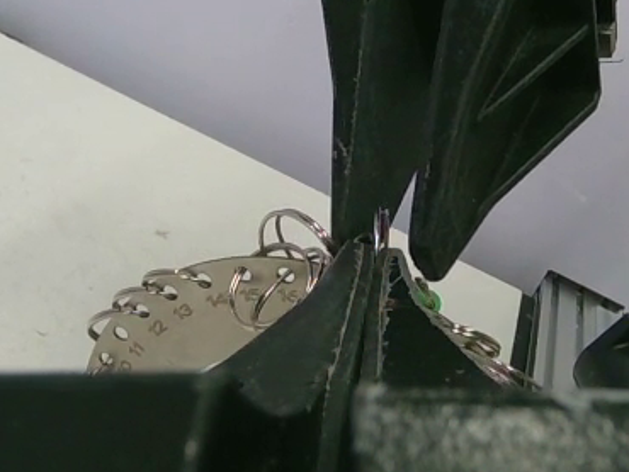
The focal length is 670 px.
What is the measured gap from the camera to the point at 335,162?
0.162 metres

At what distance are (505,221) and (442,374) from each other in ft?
2.204

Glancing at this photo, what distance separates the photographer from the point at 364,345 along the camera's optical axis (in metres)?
0.090

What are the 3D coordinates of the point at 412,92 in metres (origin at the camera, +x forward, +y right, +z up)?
(0.165, 0.025, 0.036)

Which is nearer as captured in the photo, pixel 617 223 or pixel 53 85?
pixel 617 223

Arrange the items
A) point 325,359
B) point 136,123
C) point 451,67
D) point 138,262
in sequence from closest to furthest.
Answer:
point 325,359 → point 451,67 → point 138,262 → point 136,123

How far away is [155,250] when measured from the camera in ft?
1.854

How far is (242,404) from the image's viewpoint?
42mm

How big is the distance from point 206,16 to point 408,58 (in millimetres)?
632

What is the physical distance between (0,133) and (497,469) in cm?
67.1

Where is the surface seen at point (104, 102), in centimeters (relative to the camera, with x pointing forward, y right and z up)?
(73.1, -22.1, 14.3)

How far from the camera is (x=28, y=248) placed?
0.523m

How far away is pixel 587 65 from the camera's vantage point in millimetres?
173

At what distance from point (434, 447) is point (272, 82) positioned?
742 millimetres

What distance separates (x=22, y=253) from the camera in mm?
516

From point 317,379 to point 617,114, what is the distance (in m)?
0.639

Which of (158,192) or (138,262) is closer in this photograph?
(138,262)

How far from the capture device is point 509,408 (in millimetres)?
33

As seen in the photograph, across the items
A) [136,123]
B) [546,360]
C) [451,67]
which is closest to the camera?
[451,67]

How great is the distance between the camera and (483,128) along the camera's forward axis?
0.506ft

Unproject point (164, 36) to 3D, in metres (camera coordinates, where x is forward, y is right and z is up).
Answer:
(0.774, -0.171, 0.229)

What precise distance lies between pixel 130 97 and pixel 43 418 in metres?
0.836

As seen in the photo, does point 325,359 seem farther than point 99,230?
No
